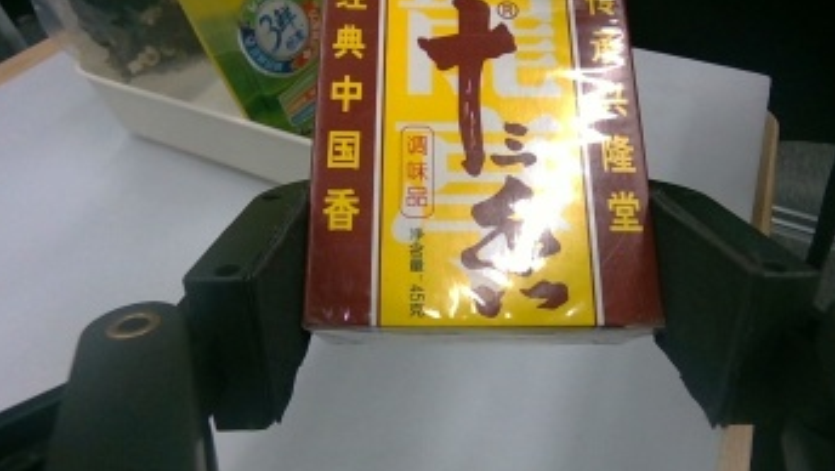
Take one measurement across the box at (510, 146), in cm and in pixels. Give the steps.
Actual span ≈ 5.3 cm
Opposite edges: (314, 146), (642, 146)
Span in the image = 642 − 314 = 328 px
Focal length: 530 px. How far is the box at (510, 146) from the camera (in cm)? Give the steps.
Depth = focal length × actual span ÷ span in the image = 530 × 5.3 ÷ 328 = 8.6 cm
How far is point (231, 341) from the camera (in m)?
0.064
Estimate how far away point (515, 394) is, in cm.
21.3
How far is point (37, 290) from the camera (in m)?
0.259
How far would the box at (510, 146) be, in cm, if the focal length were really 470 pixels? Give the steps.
Depth = focal length × actual span ÷ span in the image = 470 × 5.3 ÷ 328 = 7.6 cm
